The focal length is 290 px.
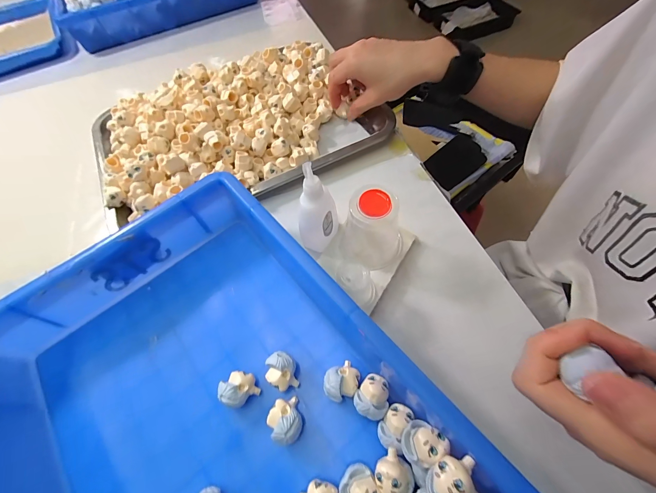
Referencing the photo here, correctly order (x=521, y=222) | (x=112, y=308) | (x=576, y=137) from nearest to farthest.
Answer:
(x=112, y=308) → (x=576, y=137) → (x=521, y=222)

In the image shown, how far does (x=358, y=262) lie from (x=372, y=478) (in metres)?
0.158

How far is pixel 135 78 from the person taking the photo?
1.778 ft

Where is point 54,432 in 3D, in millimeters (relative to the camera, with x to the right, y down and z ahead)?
(-212, 143, 226)

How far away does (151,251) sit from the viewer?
10.69 inches

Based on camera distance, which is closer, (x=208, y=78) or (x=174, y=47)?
(x=208, y=78)

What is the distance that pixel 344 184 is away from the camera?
0.340 meters

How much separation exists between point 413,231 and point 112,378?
0.973 feet

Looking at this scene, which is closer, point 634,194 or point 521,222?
point 634,194

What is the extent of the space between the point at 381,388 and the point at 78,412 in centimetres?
23.7

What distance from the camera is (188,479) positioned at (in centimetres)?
20.5

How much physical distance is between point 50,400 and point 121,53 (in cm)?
57.8

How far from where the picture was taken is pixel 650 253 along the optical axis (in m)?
0.206

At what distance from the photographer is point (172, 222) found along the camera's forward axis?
0.268 meters

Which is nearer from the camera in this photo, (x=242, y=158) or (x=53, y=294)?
(x=53, y=294)

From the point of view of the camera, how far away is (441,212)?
30.8 cm

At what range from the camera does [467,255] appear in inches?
11.26

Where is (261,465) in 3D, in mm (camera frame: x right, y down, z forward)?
(-48, 155, 209)

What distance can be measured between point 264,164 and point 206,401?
0.246 meters

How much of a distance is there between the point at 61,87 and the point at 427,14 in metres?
2.112

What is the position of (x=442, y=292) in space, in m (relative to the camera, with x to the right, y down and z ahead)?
(0.106, 0.042, 0.272)

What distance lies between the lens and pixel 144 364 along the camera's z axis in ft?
0.801

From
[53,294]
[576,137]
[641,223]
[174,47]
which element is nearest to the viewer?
[641,223]
